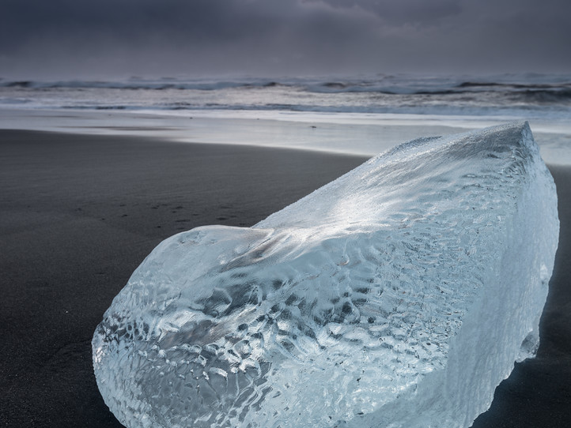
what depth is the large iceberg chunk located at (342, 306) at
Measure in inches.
It's 48.5 in away.
